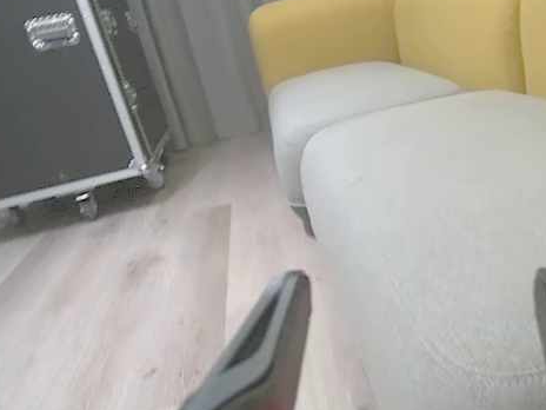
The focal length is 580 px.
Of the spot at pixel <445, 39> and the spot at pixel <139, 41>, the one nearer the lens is the spot at pixel <445, 39>.
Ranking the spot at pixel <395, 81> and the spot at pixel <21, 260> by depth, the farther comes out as the spot at pixel <21, 260>.
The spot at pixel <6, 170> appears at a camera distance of 2.36 m.
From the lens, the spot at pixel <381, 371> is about 0.60 m away.
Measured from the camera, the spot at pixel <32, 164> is 2.36 m away.
